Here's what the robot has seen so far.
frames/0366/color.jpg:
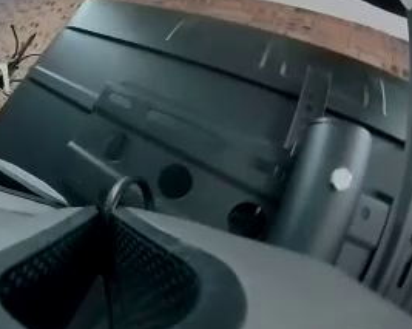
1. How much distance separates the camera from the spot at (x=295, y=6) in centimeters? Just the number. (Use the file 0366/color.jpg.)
104
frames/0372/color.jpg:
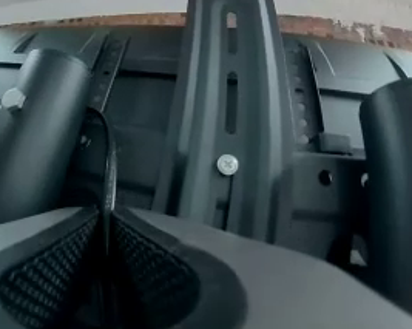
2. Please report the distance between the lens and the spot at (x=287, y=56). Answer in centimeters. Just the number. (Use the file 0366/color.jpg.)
33
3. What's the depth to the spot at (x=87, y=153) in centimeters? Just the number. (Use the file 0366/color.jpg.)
21
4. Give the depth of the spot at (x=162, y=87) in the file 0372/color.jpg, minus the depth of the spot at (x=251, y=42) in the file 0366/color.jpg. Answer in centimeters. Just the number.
-8
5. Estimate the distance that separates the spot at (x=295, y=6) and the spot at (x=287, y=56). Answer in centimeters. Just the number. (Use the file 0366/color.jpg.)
99
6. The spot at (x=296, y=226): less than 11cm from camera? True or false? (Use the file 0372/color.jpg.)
false
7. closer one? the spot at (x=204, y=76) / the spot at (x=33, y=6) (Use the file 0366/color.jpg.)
spot at (x=204, y=76)
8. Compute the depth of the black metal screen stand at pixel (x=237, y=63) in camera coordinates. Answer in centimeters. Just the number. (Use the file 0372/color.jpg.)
16
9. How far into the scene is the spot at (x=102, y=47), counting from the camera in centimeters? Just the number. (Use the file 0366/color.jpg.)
33
